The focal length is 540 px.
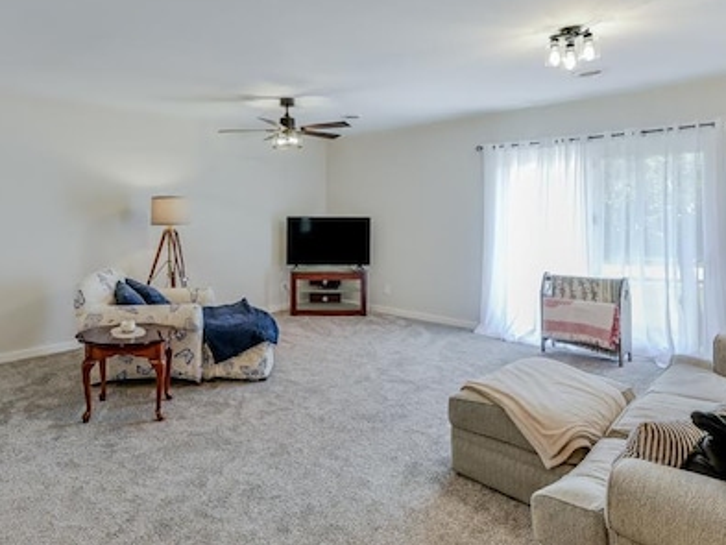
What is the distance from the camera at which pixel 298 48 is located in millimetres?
3427

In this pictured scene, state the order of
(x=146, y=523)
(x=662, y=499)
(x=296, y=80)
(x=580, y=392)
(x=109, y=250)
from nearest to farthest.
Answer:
(x=662, y=499), (x=146, y=523), (x=580, y=392), (x=296, y=80), (x=109, y=250)

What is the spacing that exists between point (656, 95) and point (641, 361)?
7.70 feet

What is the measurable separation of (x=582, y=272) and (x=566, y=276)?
201 mm

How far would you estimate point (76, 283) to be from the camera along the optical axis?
4.91m

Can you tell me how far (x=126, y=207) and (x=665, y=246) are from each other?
5.03 metres

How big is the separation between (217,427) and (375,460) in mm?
1024

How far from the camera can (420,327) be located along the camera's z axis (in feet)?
20.6

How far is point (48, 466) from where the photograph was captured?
272cm

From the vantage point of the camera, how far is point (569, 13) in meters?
3.03

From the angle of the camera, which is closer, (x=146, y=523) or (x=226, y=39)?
(x=146, y=523)

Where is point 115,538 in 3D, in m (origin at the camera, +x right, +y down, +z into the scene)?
(-1.02, 1.09, 2.20)

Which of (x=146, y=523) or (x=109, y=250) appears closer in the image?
(x=146, y=523)

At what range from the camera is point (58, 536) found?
7.14 ft

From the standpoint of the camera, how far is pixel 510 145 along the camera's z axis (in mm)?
5806

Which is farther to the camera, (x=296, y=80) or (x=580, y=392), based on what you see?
(x=296, y=80)

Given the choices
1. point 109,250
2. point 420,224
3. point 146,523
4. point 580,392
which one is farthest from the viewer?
point 420,224

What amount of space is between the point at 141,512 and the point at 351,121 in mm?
4713

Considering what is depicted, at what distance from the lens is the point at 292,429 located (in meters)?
3.38

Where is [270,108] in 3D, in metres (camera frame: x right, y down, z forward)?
(-0.93, -1.65, 5.18)

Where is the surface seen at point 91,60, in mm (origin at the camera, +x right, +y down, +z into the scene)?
(-1912, -1496, 3457)

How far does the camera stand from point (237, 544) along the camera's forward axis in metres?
2.23

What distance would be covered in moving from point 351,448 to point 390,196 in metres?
4.25
